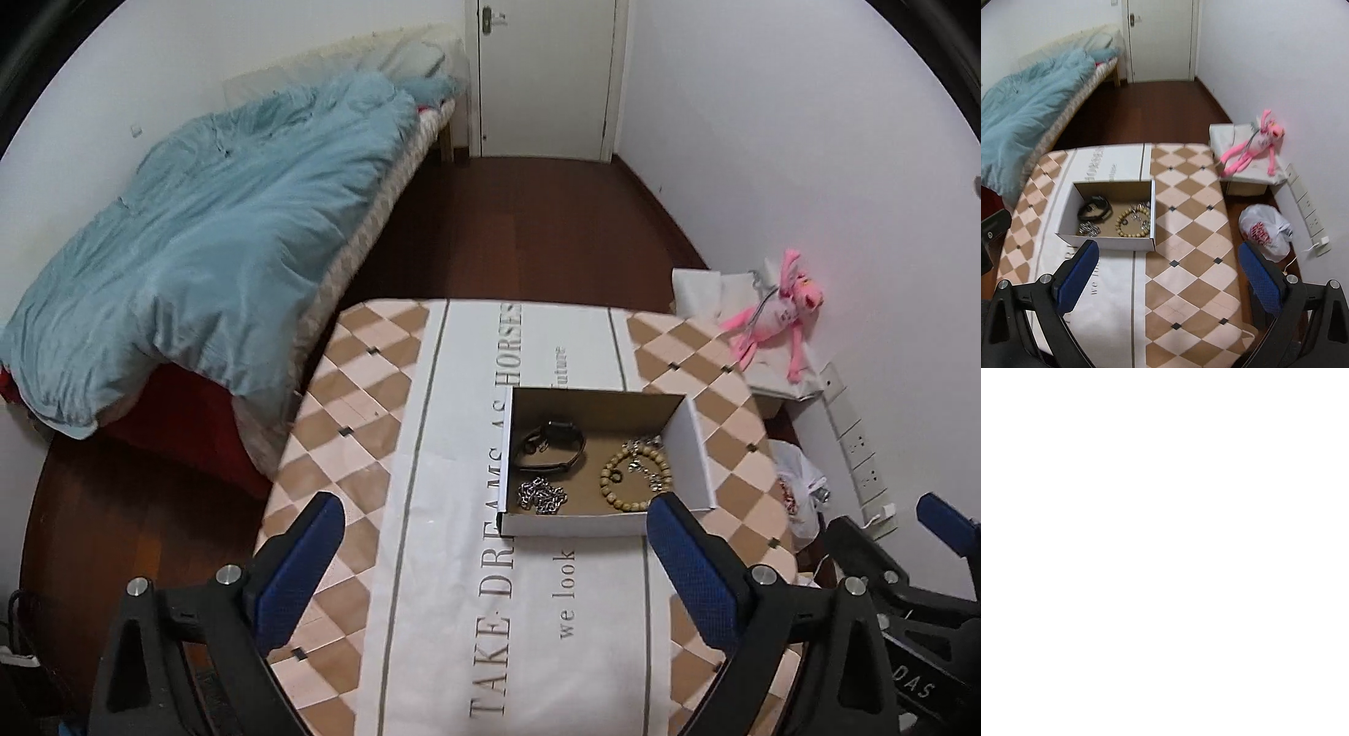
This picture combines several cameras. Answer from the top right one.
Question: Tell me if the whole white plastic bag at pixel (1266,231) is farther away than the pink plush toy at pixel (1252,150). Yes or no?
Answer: No.

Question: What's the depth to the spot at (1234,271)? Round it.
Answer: Somewhere near 28 centimeters.

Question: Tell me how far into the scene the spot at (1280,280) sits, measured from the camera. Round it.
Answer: 6 centimeters from the camera.

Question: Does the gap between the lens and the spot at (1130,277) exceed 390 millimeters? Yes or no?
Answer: No.

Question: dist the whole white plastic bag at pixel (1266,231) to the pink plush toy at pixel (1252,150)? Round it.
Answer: I'd say 42 centimeters.

